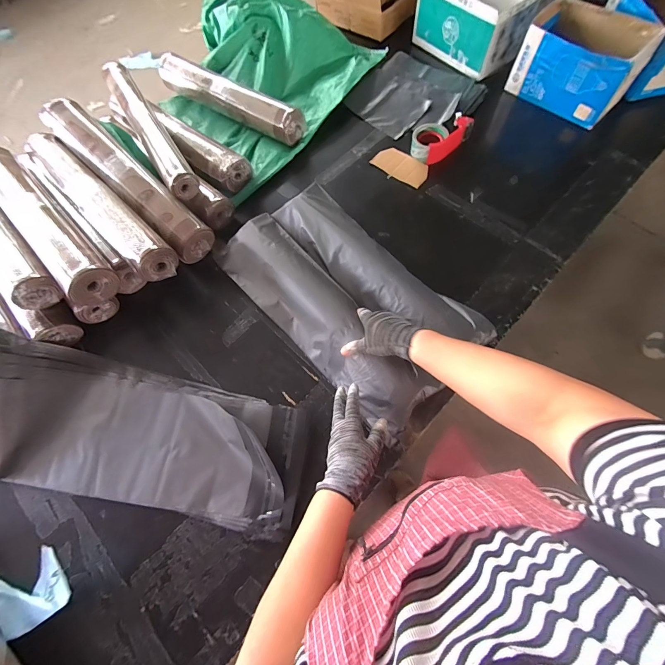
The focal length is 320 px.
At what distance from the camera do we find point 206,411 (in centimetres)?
63.1

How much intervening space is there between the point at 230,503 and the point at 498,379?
494mm

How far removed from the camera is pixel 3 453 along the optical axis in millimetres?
619

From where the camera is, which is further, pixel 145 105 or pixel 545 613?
pixel 145 105

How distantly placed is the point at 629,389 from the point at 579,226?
126.4 cm

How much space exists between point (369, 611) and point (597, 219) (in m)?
0.98

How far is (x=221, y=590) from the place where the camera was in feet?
1.78

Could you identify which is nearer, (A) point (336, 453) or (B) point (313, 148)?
(A) point (336, 453)

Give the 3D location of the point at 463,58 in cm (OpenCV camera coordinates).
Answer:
(41.4, -86.3, 101.1)

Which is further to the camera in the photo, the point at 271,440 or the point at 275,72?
the point at 275,72

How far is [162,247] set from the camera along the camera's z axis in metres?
0.67

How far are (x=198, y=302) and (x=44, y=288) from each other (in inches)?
12.34

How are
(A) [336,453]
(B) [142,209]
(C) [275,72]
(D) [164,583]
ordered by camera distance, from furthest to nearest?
(C) [275,72] > (B) [142,209] > (D) [164,583] > (A) [336,453]

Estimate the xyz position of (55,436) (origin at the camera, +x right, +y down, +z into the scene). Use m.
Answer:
(-0.552, 0.208, 0.638)

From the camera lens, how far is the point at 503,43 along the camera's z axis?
3.119 feet

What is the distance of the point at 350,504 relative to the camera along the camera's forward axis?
1.401 feet

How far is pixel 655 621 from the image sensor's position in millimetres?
161

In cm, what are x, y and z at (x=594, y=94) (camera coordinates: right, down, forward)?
(69.4, -63.1, 84.8)

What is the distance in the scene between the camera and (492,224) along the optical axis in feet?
2.64

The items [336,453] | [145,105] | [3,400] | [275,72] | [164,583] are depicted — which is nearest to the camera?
[336,453]

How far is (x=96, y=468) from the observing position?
61.7cm

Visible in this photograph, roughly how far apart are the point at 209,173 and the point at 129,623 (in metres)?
0.95

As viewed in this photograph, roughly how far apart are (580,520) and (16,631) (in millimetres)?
839
